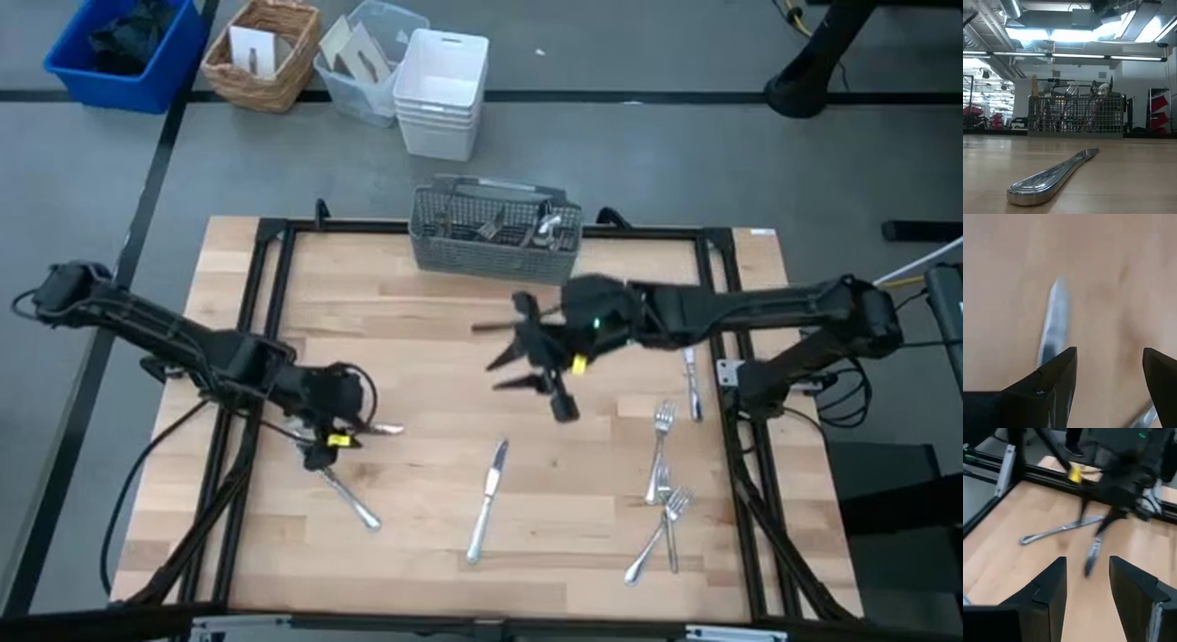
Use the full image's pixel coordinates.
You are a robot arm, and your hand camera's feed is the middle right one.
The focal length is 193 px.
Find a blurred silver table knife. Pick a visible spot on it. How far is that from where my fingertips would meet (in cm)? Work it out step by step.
Where the fingertips would meet: at (1104, 356), depth ≈ 11.0 cm
Blurred silver table knife: at (1053, 327), depth ≈ 16.9 cm
Ahead = object depth − fingertip depth = 16.9 − 11.0 = 5.9 cm
Right of the fingertips ≈ -3.9 cm
Down from the fingertips ≈ -1.5 cm
Distance = √(ahead² + right² + down²) = √(5.9² + (-3.9)² + (-1.5)²) = 7.2 cm
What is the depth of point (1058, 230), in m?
0.18
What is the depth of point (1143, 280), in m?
0.20
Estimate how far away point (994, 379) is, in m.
0.15
